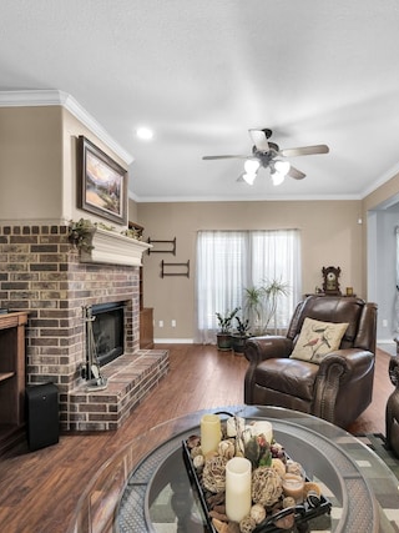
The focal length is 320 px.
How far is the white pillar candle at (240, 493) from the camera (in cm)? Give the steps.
Endpoints: (238, 456), (237, 522)
Actual size ≈ 20.9 cm
Apparent size = √((238 - 237)² + (522 - 456)²) = 66 px
Distance from the camera = focal length × actual size / apparent size = 320 × 20.9 / 66 = 101.3 cm
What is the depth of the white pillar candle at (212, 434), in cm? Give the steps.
Endpoints: (211, 413), (211, 454)
Actual size ≈ 16.8 cm
Apparent size = 454 - 413 = 41 px
Distance from the camera = focal length × actual size / apparent size = 320 × 16.8 / 41 = 131.1 cm
